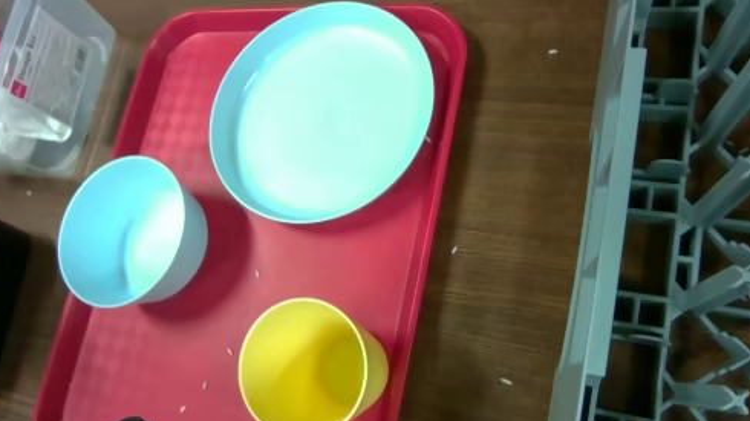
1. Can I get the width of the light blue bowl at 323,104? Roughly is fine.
19cm
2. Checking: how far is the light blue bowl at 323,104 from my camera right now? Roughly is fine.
40cm
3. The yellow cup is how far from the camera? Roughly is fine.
33cm
